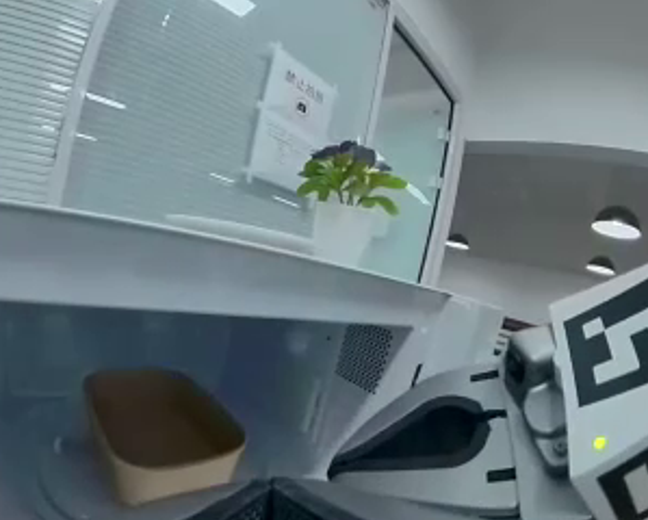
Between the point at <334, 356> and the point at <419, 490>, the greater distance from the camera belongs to the point at <334, 356>.
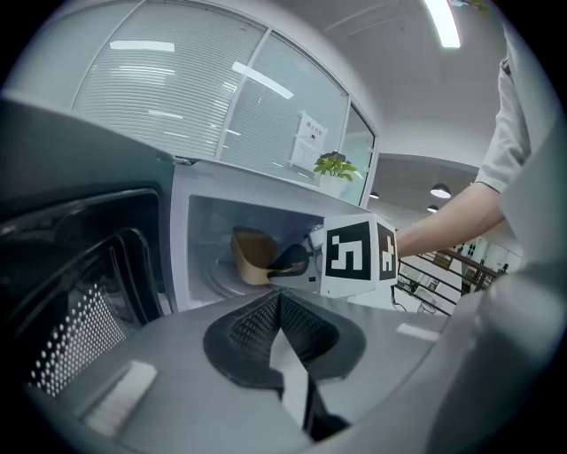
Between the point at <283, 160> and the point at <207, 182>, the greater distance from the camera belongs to the point at <283, 160>.
